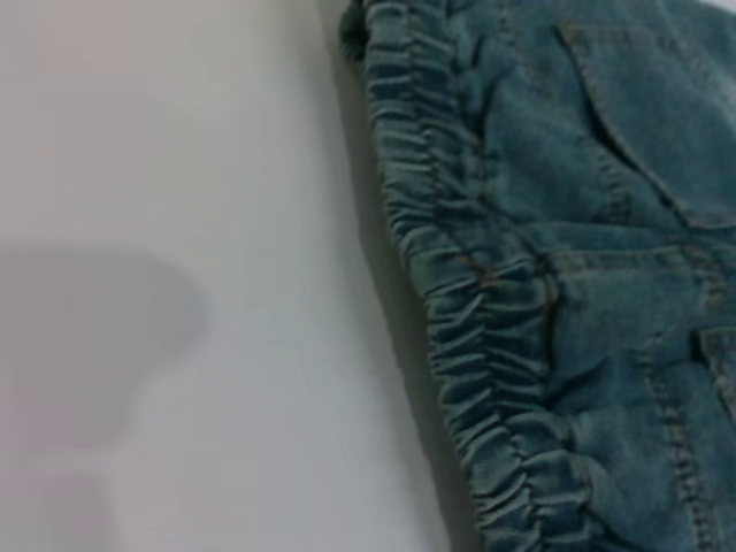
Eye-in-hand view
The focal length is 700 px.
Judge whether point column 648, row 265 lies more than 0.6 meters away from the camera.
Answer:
no
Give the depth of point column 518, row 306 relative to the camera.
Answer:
about 0.25 meters
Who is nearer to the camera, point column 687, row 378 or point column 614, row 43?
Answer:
point column 687, row 378
